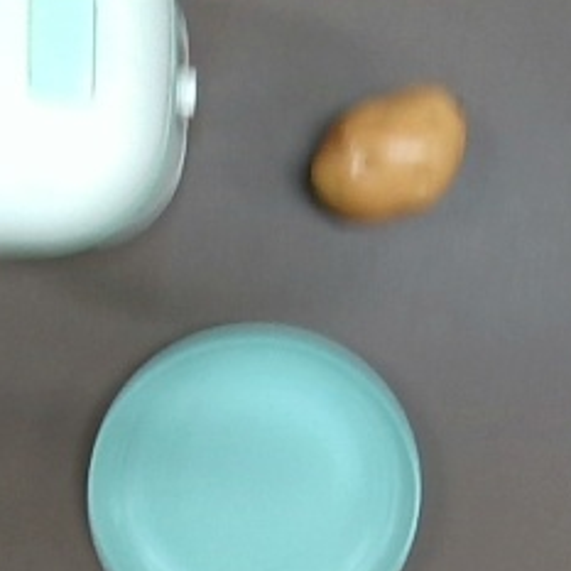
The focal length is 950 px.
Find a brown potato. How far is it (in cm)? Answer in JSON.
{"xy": [390, 153], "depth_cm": 51.4}
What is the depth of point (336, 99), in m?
0.563
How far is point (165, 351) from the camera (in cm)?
56.9
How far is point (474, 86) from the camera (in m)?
0.567
